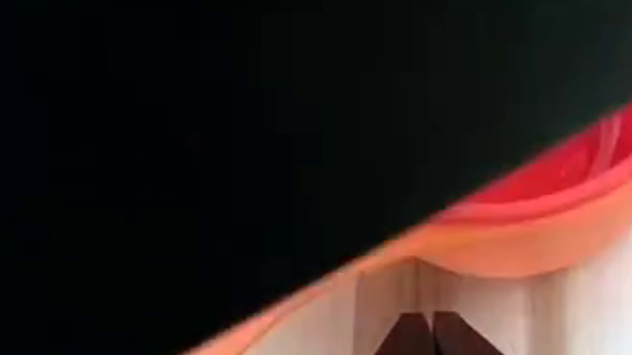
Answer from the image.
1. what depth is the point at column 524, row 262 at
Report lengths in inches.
5.0 in.
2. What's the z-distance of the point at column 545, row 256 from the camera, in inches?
5.0 in.
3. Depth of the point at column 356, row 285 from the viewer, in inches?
6.0 in.
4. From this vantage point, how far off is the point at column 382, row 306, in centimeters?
14.8 cm.
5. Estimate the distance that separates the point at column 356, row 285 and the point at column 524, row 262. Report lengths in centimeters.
4.3 cm.
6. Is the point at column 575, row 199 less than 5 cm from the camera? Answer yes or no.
No.
